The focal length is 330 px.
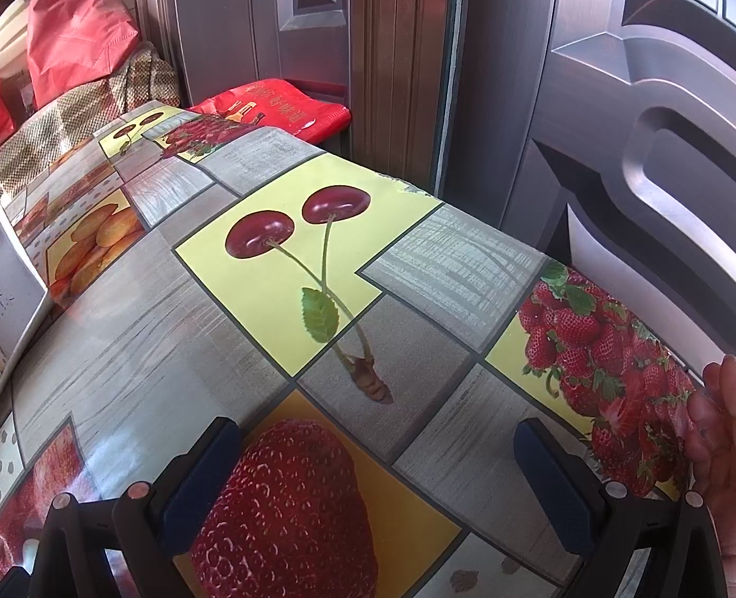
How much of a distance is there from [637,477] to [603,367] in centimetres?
5.3

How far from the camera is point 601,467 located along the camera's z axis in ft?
0.295

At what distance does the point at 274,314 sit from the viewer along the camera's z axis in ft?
0.459

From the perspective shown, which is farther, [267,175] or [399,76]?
[399,76]

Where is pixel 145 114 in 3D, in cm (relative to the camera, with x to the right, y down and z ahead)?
(-36.4, -31.3, 37.9)

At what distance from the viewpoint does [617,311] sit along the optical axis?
0.133 m

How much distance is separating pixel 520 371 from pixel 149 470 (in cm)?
15.6

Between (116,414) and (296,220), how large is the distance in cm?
13.9

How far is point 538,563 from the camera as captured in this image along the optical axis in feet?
0.240

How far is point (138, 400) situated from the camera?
11.4 centimetres

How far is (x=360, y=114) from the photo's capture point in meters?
0.334

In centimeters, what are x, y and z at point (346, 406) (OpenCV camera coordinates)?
(-0.8, 3.9, 11.4)

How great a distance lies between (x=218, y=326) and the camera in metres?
0.137

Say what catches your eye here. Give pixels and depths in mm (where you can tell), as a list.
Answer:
- table (434, 264): 152 mm
- checked fabric (85, 105)
- red bag (280, 108): 543 mm

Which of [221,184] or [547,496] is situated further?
[221,184]

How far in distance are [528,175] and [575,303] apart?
300 mm

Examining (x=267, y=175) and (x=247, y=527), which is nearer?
(x=247, y=527)

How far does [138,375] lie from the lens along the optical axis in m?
0.122
